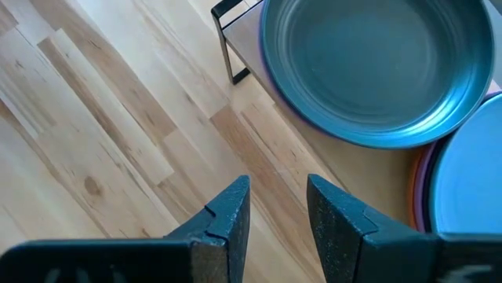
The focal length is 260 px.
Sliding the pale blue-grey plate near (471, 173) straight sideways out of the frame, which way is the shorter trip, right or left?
right

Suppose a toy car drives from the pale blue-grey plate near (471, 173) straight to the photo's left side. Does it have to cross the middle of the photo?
yes

